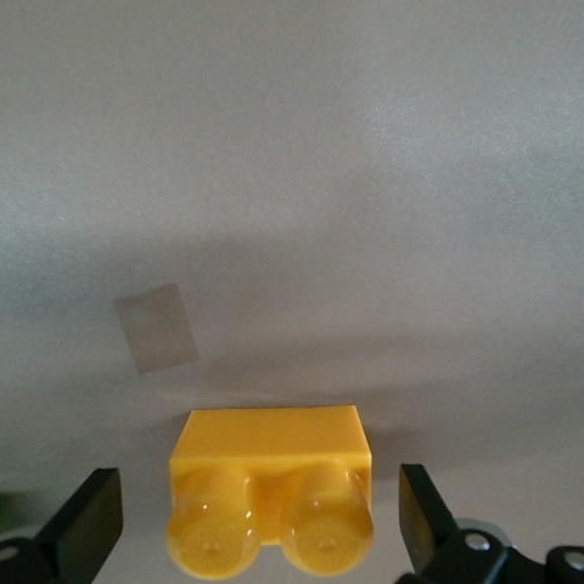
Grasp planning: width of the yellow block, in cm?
6.0
